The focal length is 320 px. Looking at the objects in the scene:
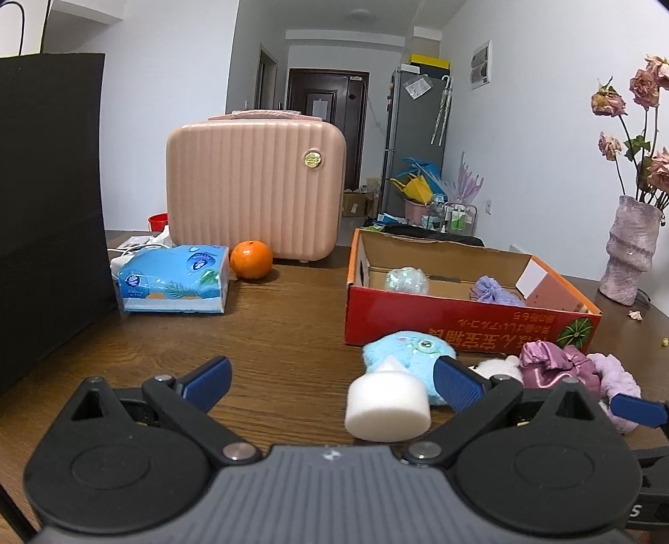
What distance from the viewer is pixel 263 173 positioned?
18.61 inches

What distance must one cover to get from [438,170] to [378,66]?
2345 mm

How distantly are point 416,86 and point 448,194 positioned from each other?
1.26 metres

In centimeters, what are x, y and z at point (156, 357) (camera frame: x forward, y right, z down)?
(28.0, -18.2, 8.6)

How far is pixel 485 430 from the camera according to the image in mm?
67

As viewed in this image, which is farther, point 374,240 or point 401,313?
point 374,240

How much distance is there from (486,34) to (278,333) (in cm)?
251.9

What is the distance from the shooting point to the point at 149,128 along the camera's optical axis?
2375 mm

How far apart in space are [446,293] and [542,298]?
0.514 ft

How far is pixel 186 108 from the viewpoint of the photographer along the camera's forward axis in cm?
232.0

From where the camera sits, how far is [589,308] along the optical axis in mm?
316

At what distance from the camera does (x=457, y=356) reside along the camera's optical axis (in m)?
0.32

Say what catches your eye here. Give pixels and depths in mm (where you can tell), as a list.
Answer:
- black bag (43, 209)
- clear ball (406, 280)
- box (420, 324): 316 mm
- lavender pouch (494, 290): 405 mm
- foam cylinder (388, 407): 190 mm
- pink ribbed case (255, 196): 487 mm

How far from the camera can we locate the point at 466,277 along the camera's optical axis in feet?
1.73

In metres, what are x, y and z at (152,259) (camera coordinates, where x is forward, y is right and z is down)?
(0.353, -0.228, -0.017)

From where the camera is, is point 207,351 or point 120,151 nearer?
point 207,351

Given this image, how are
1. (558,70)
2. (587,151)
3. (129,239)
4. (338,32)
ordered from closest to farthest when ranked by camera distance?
(129,239) → (587,151) → (558,70) → (338,32)

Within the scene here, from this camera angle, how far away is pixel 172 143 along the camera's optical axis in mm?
450
